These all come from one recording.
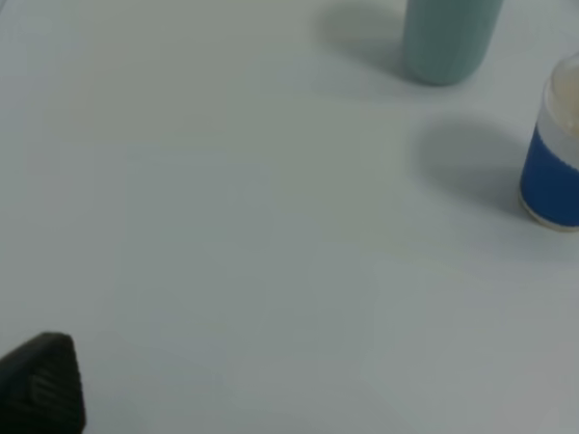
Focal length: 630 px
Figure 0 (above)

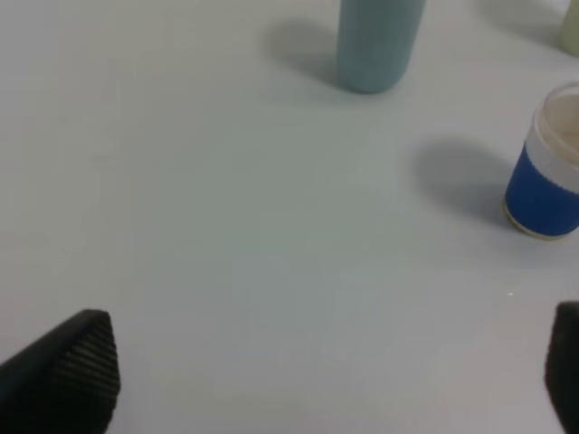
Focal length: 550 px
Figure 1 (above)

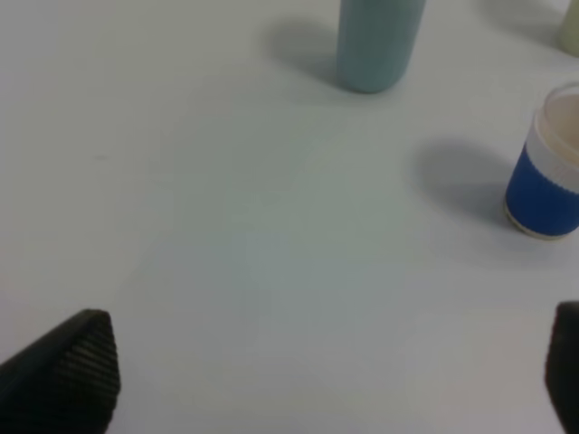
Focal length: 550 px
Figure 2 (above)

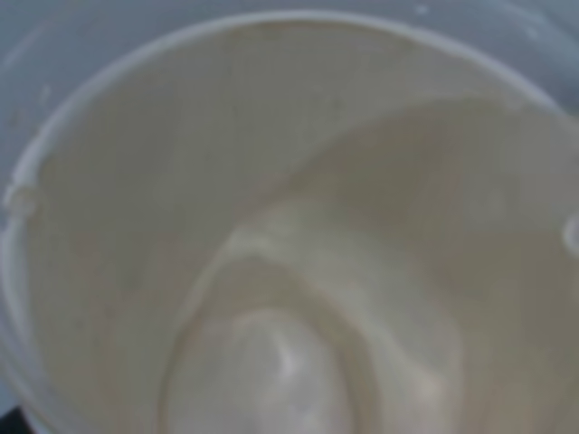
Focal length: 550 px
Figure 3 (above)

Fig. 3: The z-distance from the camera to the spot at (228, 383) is 8 centimetres.
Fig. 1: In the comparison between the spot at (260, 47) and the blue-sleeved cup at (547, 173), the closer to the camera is the blue-sleeved cup at (547, 173).
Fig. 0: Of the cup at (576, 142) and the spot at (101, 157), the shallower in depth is the cup at (576, 142).
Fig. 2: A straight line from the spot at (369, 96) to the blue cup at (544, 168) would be 18 centimetres long.
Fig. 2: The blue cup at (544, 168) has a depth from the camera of 32 centimetres.
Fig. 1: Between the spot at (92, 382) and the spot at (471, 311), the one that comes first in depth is the spot at (92, 382).
